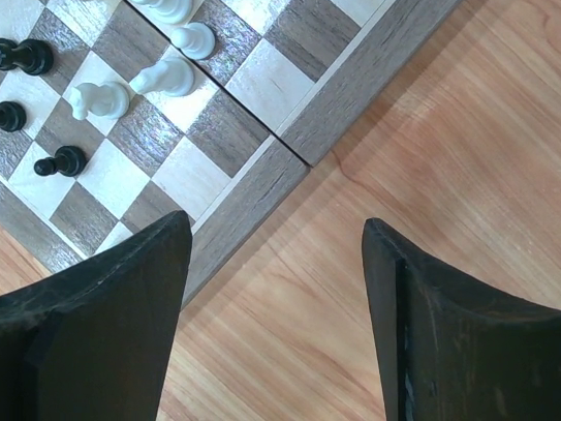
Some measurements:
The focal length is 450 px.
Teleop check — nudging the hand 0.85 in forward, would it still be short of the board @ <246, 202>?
Yes.

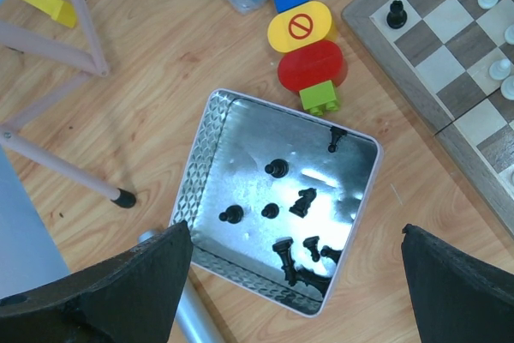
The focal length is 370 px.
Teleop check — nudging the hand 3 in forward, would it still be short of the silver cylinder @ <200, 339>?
No.

